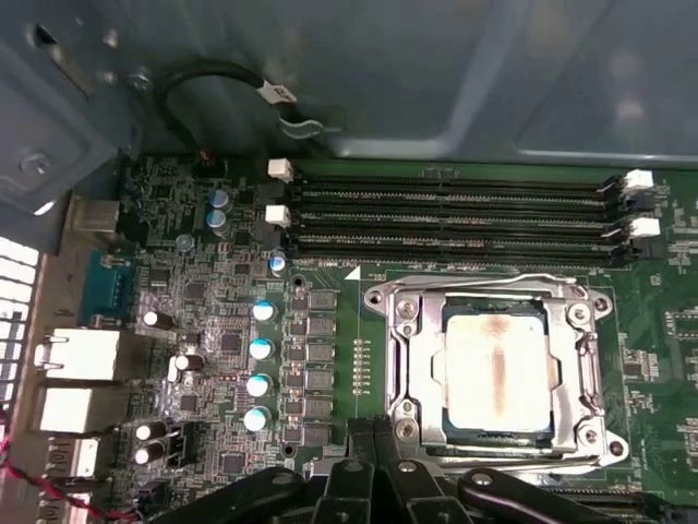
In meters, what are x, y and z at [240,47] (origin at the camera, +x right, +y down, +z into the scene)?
(-0.033, -0.068, 0.134)

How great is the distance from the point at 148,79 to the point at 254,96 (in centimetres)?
3.5

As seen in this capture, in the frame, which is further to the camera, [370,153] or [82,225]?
[370,153]

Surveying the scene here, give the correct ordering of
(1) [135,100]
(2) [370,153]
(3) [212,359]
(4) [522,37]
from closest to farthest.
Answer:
1. (4) [522,37]
2. (1) [135,100]
3. (3) [212,359]
4. (2) [370,153]

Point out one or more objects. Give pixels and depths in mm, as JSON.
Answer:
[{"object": "flat square silver-grey cpu", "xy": [493, 366], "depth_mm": 166}, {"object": "thin silver-grey metal cpu cover", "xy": [573, 366], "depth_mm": 167}, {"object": "green motherboard", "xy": [197, 317], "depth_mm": 178}]

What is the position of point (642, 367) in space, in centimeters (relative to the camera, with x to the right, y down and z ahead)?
(12.0, 4.1, 17.3)

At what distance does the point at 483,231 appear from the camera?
185mm

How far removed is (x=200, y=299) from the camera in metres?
0.179

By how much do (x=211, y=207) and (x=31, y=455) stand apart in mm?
109

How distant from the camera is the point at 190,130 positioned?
0.572 ft

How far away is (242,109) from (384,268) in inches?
3.29

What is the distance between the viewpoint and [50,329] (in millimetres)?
148

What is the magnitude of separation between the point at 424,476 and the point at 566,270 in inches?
4.62

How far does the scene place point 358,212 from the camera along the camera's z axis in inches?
7.32

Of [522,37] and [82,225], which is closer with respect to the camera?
[522,37]

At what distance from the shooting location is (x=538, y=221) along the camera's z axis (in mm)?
186

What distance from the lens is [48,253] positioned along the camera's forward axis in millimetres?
149

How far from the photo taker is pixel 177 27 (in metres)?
0.125
